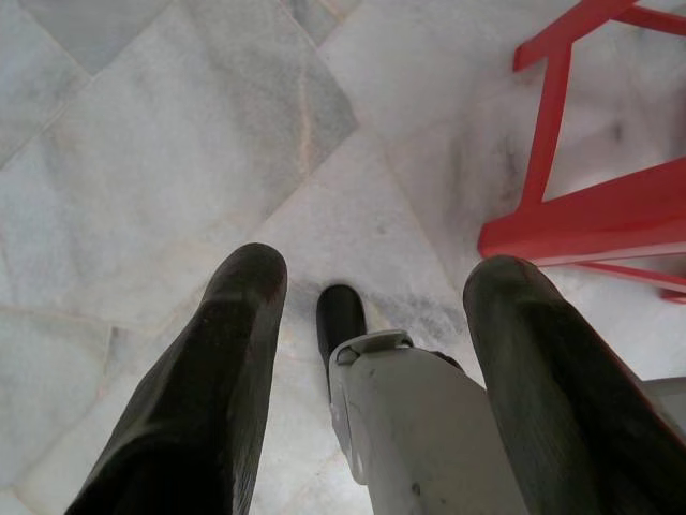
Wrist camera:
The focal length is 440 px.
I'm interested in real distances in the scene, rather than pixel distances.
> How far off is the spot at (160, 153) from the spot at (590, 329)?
26.3 in
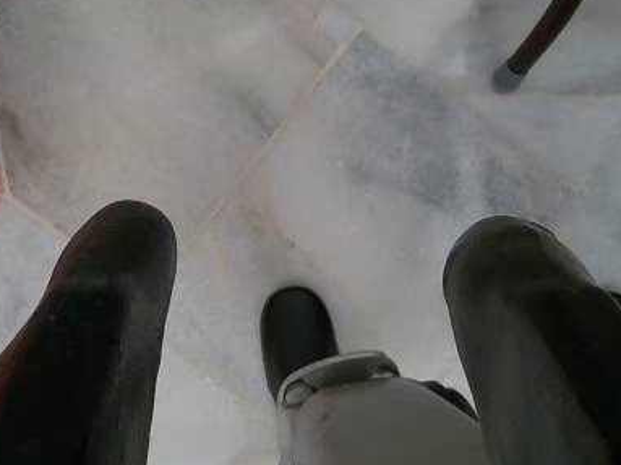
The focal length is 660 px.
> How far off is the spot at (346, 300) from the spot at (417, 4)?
11.9 in
